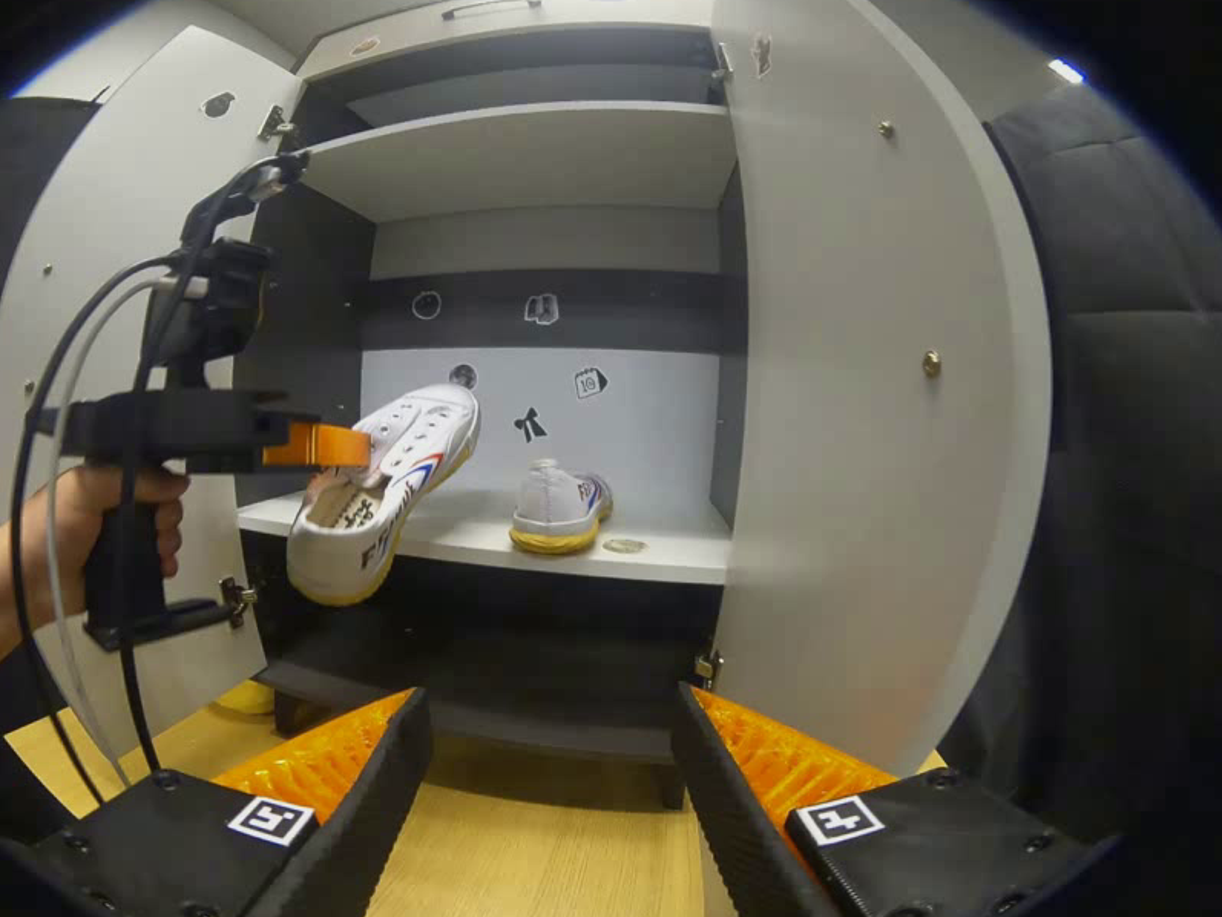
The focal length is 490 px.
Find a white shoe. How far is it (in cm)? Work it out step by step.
Location: (561, 512)
Edges: (518, 497), (599, 524)
Span in pixels = √((599 − 518)² + (524 − 497)²) = 85 px
Real span ≈ 6.6 cm
Depth = focal length × real span ÷ span in pixels = 490 × 6.6 ÷ 85 = 38.0 cm
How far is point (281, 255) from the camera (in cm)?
43.2
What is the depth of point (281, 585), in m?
0.511
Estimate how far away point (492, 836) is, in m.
0.369
